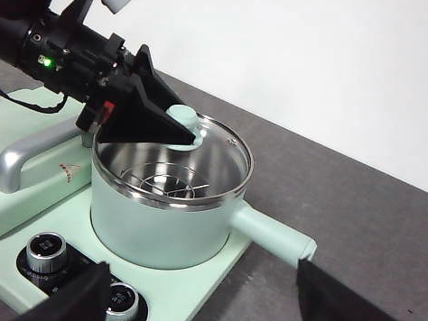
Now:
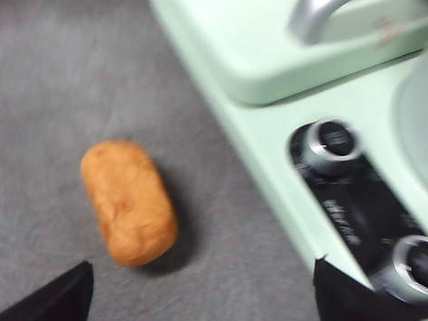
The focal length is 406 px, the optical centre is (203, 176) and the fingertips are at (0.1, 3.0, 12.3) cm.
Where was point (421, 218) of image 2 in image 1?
[120, 274]
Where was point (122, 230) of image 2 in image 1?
out of view
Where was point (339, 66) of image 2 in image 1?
[43, 199]
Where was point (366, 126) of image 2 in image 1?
[72, 232]
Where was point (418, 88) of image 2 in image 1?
[96, 201]
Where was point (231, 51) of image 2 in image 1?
out of view
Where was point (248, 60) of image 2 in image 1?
out of view
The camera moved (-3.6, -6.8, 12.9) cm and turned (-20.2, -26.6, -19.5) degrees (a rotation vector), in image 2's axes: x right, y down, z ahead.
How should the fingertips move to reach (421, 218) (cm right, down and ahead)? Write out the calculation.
Match in image 1: (120, 274)
Lens distortion: small
With the camera's turn undone = (120, 274) rotated by (20.2, 26.6, 19.5) degrees = (307, 129)
Parallax in x = 307 - 421 = -114 px
Pixels from centre = 307 - 203 = 104 px
Depth = (focal length * move right - pixels from centre * move ahead) / parallax = (406 * (-3.6) - 104 * 12.9) / (-114) = (-1461.6 - 1341.6) / (-114) = -2803.2 / (-114) = 24.6 cm
Right of the camera = (x - centre x) * depth / focal length = (421 - 203) * 24.6 / 406 = 13.2 cm
Down from the camera = (y - centre y) * depth / focal length = (218 - 176) * 24.6 / 406 = 2.5 cm
From the fingertips = (right, down, depth) - fingertips = (13.2, 2.5, 24.6) - (0.1, 3.0, 12.3) = (13.1, -0.5, 12.3) cm
If I closed now, would that point be between the fingertips? no
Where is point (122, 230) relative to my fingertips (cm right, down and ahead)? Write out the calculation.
Match in image 1: out of view, so can't triangulate
Depth by eye ≈ 24.6 cm
Right of the camera = (x - centre x) * depth / focal length = (122 - 203) * 24.6 / 406 = -4.9 cm
Down from the camera = (y - centre y) * depth / focal length = (230 - 176) * 24.6 / 406 = 3.3 cm
From the fingertips = (right, down, depth) - fingertips = (-4.9, 3.3, 24.6) - (0.1, 3.0, 12.3) = (-5.0, 0.3, 12.3) cm
If I closed now, would that point be between the fingertips? no
